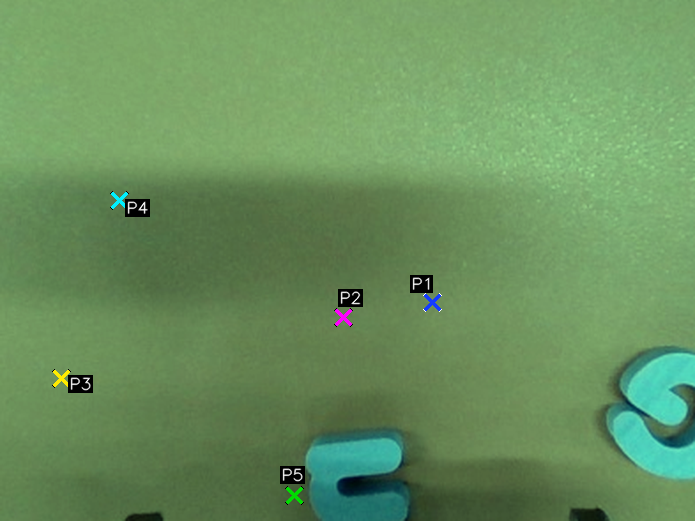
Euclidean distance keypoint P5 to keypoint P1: 6.2 cm
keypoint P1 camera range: 16.9 cm
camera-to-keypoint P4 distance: 17.6 cm
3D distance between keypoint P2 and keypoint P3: 7.5 cm
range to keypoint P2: 17.2 cm
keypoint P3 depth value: 18.2 cm
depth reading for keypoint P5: 17.8 cm
